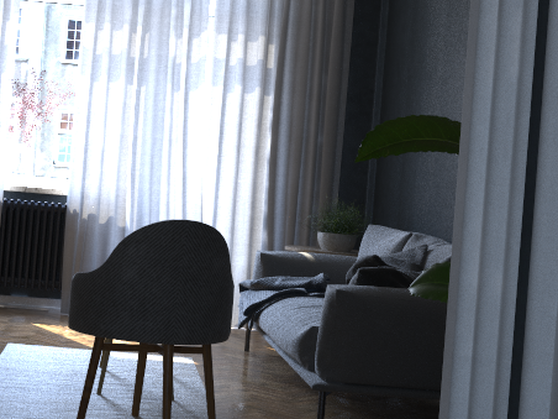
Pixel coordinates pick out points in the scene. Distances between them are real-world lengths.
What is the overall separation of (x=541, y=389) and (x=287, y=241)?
6.60m

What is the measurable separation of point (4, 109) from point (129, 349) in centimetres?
350

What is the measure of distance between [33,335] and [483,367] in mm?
5595

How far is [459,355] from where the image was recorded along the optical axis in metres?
0.89

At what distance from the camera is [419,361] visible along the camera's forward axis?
4282 millimetres

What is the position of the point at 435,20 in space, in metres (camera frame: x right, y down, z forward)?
(0.89, -1.09, 6.40)

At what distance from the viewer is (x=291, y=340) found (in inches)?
184

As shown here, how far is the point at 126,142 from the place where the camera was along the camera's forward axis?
23.9ft

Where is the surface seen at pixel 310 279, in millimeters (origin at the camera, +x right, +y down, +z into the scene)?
(157, 361, 5732)

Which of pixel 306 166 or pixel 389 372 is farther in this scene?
pixel 306 166

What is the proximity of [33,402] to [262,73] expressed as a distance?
3602 mm

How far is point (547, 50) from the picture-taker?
860 mm

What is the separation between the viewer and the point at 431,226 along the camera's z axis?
20.3 feet

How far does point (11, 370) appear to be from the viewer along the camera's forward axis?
506 centimetres

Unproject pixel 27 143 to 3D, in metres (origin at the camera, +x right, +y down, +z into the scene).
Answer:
(-1.78, -0.46, 7.61)

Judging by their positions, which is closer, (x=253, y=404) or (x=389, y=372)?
(x=389, y=372)

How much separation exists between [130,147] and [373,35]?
188cm

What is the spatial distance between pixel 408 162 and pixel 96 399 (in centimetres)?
287

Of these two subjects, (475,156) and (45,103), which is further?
(45,103)

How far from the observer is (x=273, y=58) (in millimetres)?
7418

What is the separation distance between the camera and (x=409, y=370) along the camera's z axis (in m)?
4.28

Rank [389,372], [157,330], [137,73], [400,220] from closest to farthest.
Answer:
[157,330] < [389,372] < [400,220] < [137,73]

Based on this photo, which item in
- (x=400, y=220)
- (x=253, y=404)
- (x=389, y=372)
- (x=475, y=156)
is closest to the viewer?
(x=475, y=156)
